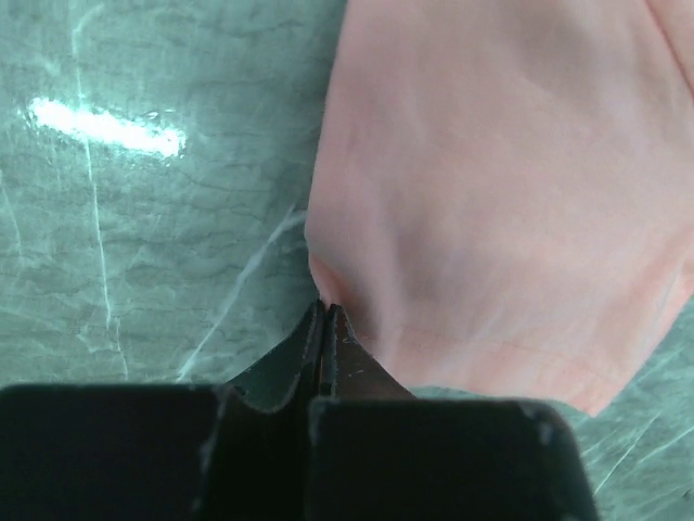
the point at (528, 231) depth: 16.1 centimetres
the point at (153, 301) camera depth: 14.6 centimetres
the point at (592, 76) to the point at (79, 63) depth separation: 2.6 centimetres
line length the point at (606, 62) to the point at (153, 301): 16.8 centimetres
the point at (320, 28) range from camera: 11.4 centimetres
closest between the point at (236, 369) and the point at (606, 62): The point at (606, 62)
